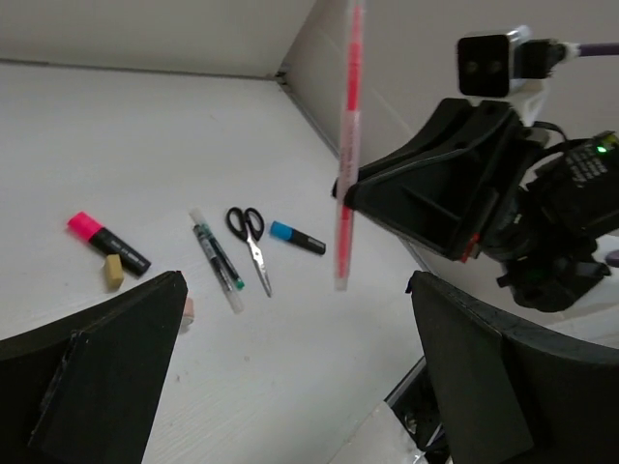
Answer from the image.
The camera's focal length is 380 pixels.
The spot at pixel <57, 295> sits 0.40 m from the camera.
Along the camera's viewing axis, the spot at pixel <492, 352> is 0.08 m out.
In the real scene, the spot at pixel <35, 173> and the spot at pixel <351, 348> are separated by 0.49 m, point to point.
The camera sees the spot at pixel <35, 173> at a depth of 0.47 m.
